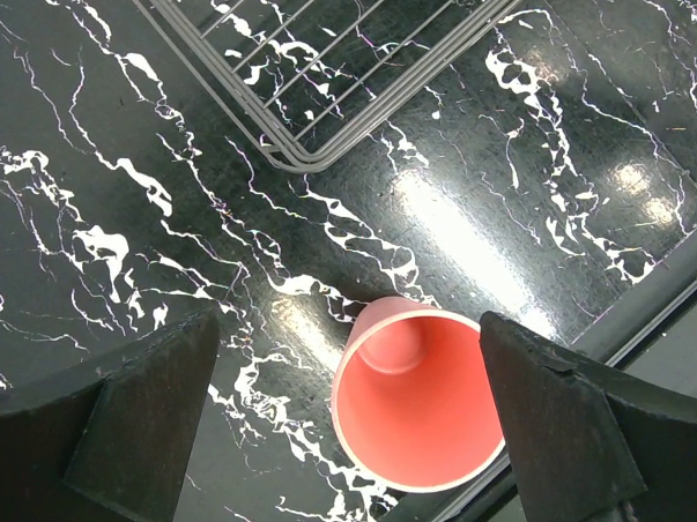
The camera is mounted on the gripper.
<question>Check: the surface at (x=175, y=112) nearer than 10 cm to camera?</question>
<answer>no</answer>
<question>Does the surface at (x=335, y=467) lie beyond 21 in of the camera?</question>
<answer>no</answer>
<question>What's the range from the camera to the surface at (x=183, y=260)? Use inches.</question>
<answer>12.8 in</answer>
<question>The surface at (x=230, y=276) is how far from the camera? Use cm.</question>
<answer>32.7 cm</answer>
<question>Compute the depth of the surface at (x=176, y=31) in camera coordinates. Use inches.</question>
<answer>12.3 in</answer>
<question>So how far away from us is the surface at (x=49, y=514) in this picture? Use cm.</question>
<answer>7.0 cm</answer>
